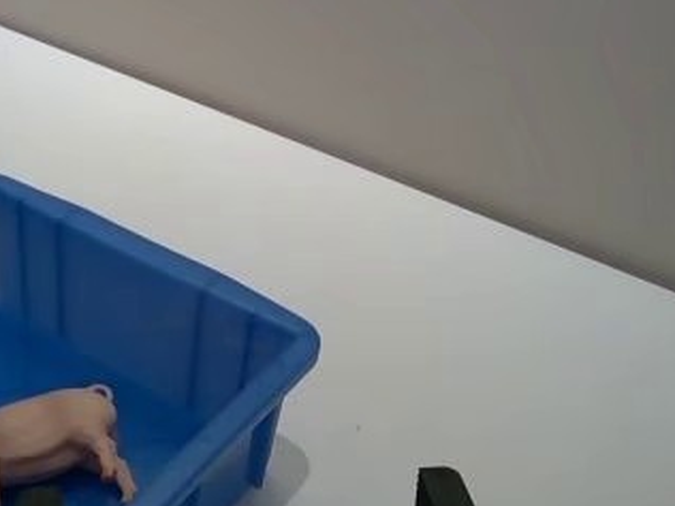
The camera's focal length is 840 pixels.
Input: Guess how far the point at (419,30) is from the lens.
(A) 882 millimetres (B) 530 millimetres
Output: B
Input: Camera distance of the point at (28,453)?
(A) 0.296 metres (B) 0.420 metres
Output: A
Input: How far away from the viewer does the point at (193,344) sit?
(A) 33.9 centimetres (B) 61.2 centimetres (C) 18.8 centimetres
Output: A
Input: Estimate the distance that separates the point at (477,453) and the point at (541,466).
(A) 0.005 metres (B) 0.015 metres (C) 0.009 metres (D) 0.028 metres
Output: D
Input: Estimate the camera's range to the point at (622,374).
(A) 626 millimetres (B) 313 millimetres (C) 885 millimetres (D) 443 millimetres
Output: D
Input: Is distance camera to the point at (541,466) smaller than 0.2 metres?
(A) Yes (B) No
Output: B
